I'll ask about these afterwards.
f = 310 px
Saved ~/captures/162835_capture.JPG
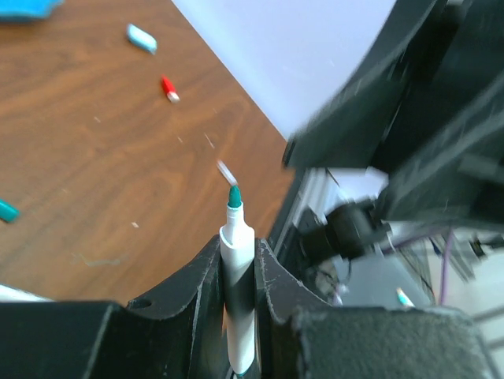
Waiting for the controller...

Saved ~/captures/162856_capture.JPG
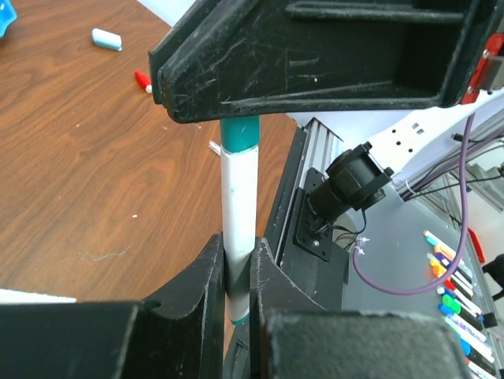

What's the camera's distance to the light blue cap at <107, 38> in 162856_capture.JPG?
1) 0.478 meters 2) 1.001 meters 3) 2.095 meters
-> 1
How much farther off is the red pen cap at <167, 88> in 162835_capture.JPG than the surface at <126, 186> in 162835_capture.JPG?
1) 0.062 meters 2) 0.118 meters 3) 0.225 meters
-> 2
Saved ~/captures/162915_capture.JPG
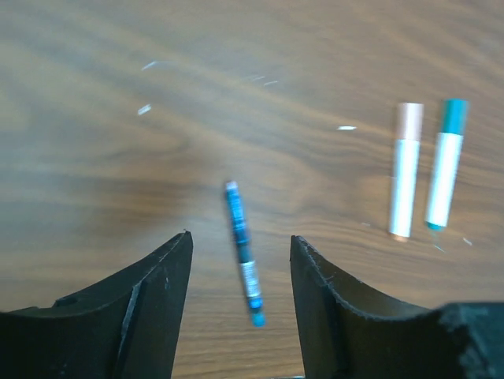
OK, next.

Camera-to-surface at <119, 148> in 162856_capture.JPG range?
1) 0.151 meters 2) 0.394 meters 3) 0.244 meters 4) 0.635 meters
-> 2
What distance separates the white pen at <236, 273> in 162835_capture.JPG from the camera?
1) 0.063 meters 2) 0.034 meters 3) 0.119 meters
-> 3
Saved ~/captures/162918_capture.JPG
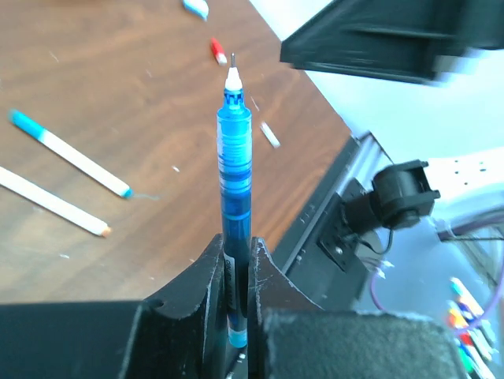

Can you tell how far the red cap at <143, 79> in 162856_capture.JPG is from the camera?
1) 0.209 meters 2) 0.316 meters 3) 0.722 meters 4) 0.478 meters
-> 4
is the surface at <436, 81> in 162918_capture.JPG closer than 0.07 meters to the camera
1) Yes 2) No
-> 2
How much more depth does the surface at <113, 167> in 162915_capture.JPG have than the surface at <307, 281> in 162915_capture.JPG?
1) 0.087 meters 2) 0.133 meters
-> 1
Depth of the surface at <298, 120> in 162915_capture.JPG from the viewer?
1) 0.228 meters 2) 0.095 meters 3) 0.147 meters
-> 1
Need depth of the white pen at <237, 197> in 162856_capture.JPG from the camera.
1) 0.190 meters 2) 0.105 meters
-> 2
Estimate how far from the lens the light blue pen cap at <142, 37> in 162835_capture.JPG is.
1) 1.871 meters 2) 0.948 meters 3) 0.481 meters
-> 3
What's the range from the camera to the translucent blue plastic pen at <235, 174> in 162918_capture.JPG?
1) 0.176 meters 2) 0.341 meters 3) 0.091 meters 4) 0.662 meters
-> 3
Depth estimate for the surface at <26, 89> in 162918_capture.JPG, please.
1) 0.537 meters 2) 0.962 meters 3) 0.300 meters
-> 3
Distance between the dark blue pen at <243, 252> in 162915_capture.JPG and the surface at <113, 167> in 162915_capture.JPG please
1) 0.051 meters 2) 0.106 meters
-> 2
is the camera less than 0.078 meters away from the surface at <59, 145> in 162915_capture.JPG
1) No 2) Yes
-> 1
